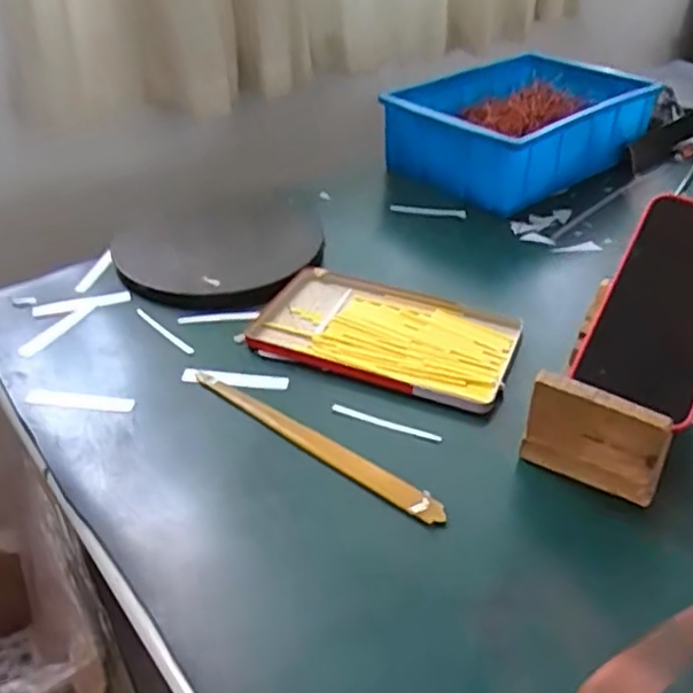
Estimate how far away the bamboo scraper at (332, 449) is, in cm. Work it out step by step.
Opposite edges: (198, 381), (446, 519)
Actual size ≈ 19.1 cm
Size in pixels = √((446 − 198)² + (519 − 381)²) = 284 px
Focal length ≈ 690 px
Depth = focal length × actual size / size in pixels = 690 × 19.1 / 284 = 46.4 cm
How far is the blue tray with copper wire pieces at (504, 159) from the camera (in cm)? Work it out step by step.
Opposite edges: (385, 165), (662, 88)
Actual size ≈ 34.1 cm
Size in pixels = √((662 − 385)² + (165 − 88)²) = 288 px
Depth = focal length × actual size / size in pixels = 690 × 34.1 / 288 = 81.7 cm
